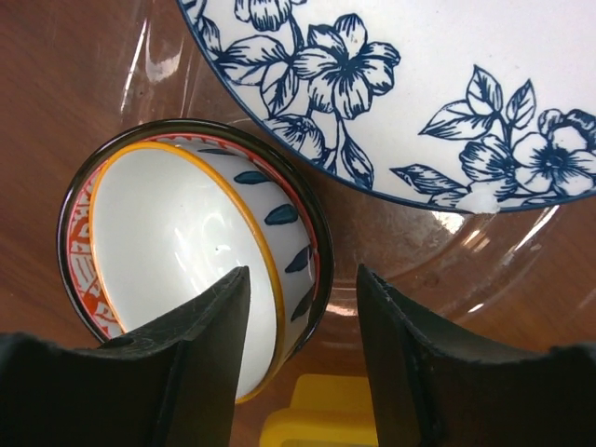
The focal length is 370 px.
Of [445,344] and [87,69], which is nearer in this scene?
[445,344]

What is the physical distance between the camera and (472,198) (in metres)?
0.127

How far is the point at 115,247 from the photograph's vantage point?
0.564ft

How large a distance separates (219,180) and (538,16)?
121mm

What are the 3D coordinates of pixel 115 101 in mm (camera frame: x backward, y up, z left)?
(-219, 77, 115)

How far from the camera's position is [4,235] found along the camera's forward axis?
0.253m

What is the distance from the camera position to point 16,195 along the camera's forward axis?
243 mm

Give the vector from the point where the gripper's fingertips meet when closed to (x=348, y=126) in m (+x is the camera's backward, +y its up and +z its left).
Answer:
(0.015, 0.056, -0.017)

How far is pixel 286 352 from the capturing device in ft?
0.437

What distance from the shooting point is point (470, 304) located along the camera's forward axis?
0.754 feet

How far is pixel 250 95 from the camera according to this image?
127 millimetres

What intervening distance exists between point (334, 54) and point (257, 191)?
0.188 feet

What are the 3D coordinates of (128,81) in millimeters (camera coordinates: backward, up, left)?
(-214, 87, 105)

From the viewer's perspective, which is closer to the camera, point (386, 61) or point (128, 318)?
point (386, 61)

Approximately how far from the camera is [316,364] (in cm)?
25.4

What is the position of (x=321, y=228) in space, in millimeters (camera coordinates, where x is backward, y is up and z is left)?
(-158, 0, -7)

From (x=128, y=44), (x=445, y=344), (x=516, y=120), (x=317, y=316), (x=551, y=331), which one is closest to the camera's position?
(x=445, y=344)

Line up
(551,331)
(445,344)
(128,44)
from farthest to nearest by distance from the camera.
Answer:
(551,331) → (128,44) → (445,344)

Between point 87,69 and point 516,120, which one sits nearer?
point 516,120

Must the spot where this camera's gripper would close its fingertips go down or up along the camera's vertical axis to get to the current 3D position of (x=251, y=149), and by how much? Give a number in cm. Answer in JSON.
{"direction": "up", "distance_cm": 5.1}

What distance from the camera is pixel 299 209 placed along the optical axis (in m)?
0.153

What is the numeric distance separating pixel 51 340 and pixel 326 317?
0.690 feet

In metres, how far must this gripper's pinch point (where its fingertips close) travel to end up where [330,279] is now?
0.022

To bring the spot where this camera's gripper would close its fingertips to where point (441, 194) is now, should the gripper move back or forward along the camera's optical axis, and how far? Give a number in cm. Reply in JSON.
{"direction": "back", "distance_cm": 2.1}

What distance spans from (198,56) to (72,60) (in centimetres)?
7.8

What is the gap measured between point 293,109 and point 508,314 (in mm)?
191

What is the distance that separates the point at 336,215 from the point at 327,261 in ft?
0.214
